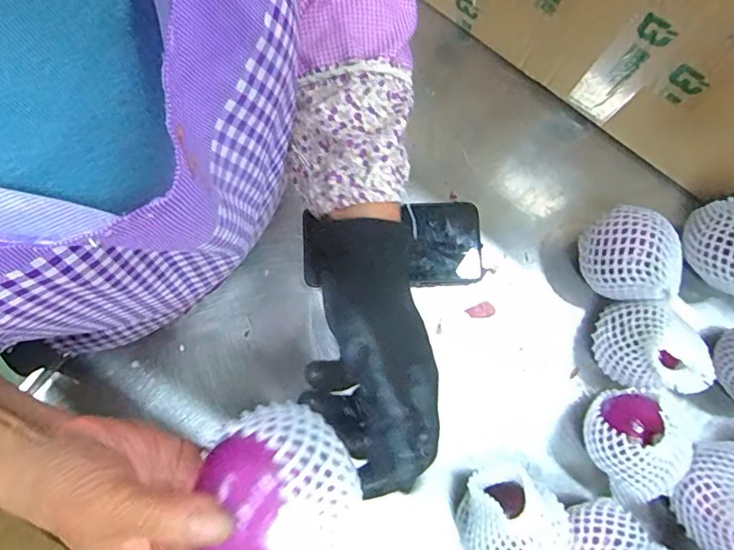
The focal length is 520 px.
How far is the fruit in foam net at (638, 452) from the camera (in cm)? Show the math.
Edges: (642, 390), (643, 503)
Actual size ~ 9.5 cm
Size in the image = sqrt((643 - 642)**2 + (503 - 390)**2) = 113 px
Depth = focal length * actual size / size in the image = 520 * 9.5 / 113 = 43.7 cm
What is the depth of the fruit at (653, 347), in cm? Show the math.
Edges: (591, 347), (708, 347)
Actual size ~ 10.3 cm
Size in the image = 708 - 591 = 117 px
Depth = focal length * actual size / size in the image = 520 * 10.3 / 117 = 45.8 cm
